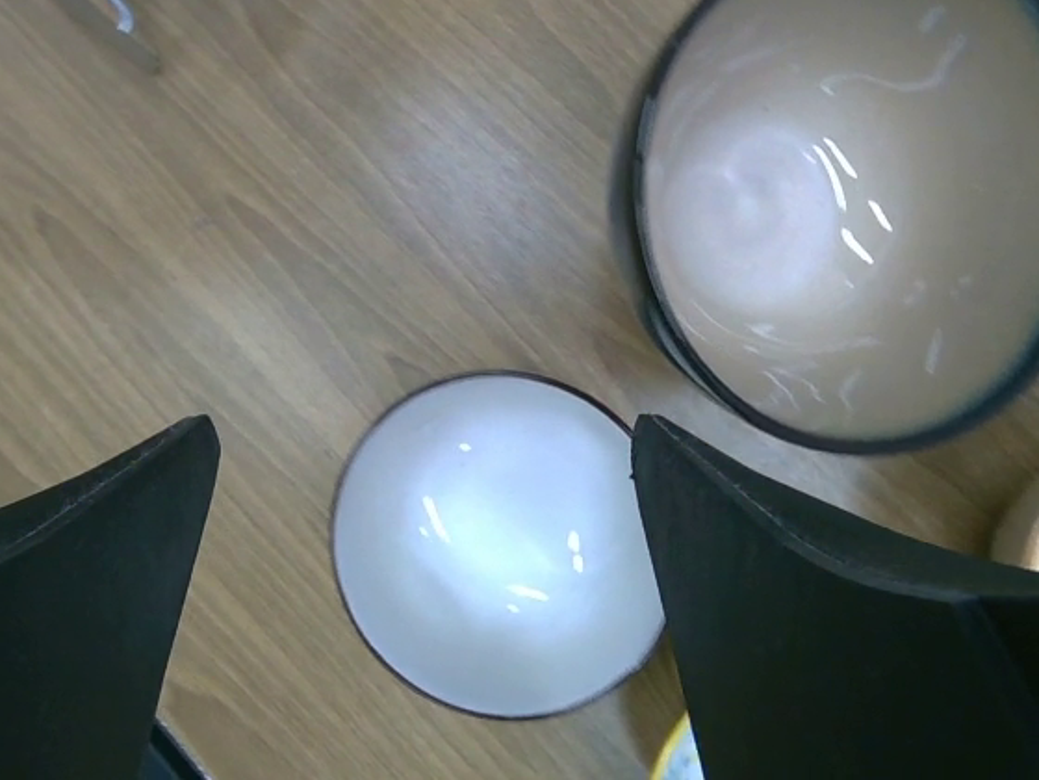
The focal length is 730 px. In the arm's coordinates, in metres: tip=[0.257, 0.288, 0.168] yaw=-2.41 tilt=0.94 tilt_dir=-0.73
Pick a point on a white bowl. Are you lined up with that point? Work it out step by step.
White bowl: pixel (492, 558)
Spot straight below the gripper: (477, 413)
Gap right in the image: about 0.002 m
Gap up in the image: about -0.059 m
Image right, in the arm's axes = (cos(yaw), sin(yaw)) = (cos(-2.41), sin(-2.41)) = (-0.744, -0.668)
Image up, in the arm's axes = (-sin(yaw), cos(yaw)) = (0.668, -0.744)
Move = gap right * image right + gap up * image up = 0.002 * (-0.744, -0.668) + (-0.059) * (0.668, -0.744) = (-0.041, 0.043) m
Target = tip + move = (0.257, 0.288) + (-0.041, 0.043) = (0.216, 0.331) m
Length of the move = sqrt((-0.041)^2 + 0.043^2) = 0.059 m
Lined up (within 0.02 m)? 0.059 >= 0.02, so no
